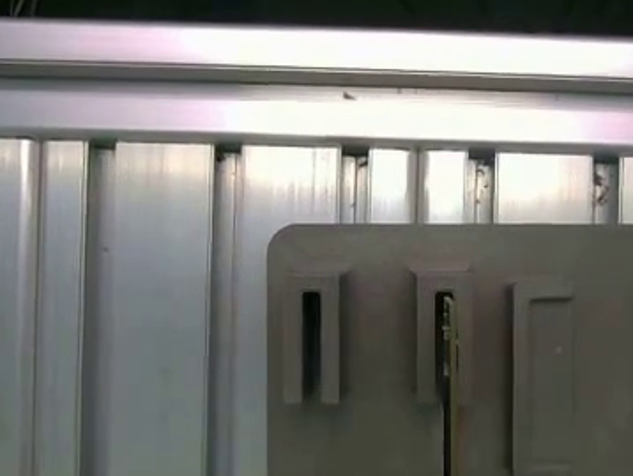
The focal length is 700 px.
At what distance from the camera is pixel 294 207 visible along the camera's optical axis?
0.223m

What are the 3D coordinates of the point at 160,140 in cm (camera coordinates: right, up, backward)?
(-4.9, 3.1, -23.0)

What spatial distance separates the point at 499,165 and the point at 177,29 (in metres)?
0.110

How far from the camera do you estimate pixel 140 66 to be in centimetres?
22.9

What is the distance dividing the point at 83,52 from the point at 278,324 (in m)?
0.105

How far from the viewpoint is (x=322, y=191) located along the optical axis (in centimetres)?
22.3

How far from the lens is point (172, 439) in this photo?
0.739 ft

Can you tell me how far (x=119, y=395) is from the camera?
228mm

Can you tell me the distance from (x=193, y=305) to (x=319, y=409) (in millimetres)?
51

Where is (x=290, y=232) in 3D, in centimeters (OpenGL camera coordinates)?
(-0.7, 0.2, -21.7)

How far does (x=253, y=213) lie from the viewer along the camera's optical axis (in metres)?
0.225

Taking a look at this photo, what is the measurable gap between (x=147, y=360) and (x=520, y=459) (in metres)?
0.118

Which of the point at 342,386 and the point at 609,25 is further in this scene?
the point at 609,25

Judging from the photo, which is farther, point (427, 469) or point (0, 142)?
point (0, 142)

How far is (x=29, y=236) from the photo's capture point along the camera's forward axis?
0.763 ft

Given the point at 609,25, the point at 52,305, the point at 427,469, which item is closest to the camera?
the point at 427,469

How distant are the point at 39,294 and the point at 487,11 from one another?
3.099 feet

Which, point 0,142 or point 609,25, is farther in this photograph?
point 609,25

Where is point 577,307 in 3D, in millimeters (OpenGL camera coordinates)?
(79, -21, -205)

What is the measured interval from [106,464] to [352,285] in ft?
0.316

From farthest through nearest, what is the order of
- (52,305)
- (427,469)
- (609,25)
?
(609,25)
(52,305)
(427,469)

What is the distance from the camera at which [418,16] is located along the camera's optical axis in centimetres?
104.7

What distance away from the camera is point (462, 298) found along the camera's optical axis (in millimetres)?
191
